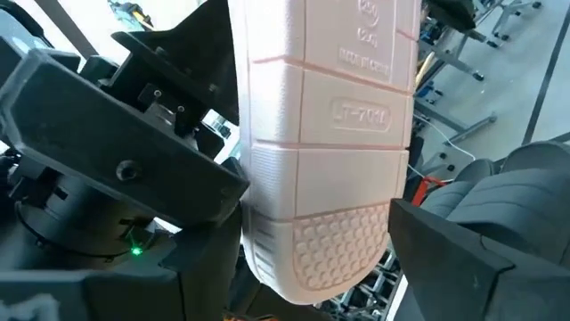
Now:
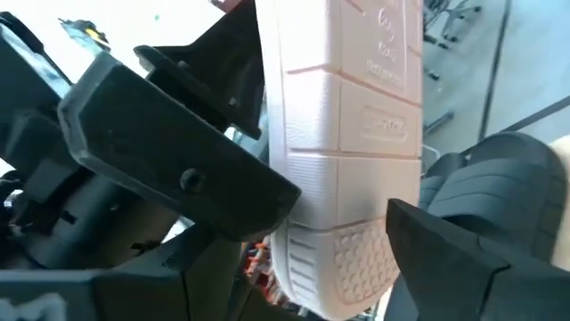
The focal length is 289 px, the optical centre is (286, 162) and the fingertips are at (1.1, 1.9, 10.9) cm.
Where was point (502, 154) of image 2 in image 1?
[539, 164]
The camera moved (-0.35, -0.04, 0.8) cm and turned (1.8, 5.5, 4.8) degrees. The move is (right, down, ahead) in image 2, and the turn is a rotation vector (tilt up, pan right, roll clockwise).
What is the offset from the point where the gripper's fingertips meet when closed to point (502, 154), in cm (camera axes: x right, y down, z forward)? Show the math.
Match in image 1: (539, 164)
Lens distortion: small
With the camera's turn undone = (539, 164) rotated by (-1.8, -5.5, -4.8) degrees = (493, 154)
Parallax in x = 493 − 502 = -9 px, too small to triangulate
Depth ≈ 26.3 cm
Right of the camera ≈ 19.9 cm
Down from the camera ≈ -0.7 cm
From the fingertips = (right, down, depth) − fingertips = (19.9, -0.7, 26.3) − (1.1, 1.9, 10.9) = (18.8, -2.6, 15.4) cm
Would the fingertips close on that exact spot? no
